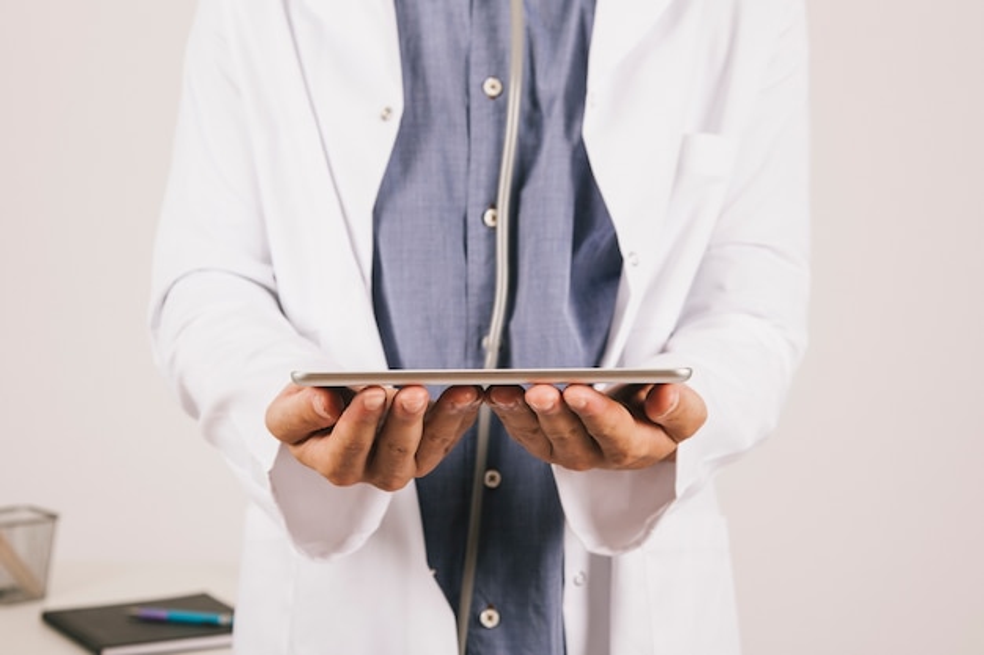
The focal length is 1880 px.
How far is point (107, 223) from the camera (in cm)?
242.1
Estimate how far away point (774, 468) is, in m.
2.484
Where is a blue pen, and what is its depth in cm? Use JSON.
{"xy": [183, 616], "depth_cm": 181.4}
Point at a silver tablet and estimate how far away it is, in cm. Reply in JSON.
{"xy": [489, 377], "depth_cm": 113.2}
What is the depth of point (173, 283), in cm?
149.4
